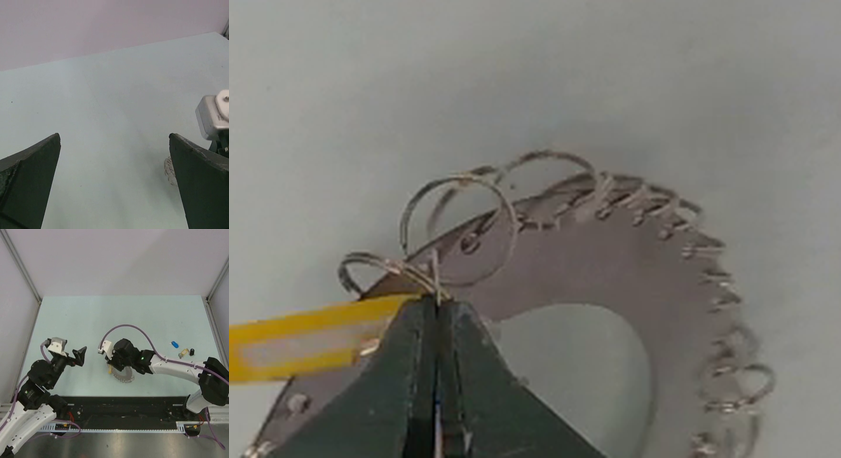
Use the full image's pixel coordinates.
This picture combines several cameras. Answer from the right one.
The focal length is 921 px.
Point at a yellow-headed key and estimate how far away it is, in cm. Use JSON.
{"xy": [272, 342], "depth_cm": 24.2}
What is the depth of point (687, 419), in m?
0.264
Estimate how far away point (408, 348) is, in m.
0.117
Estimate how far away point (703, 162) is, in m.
0.269
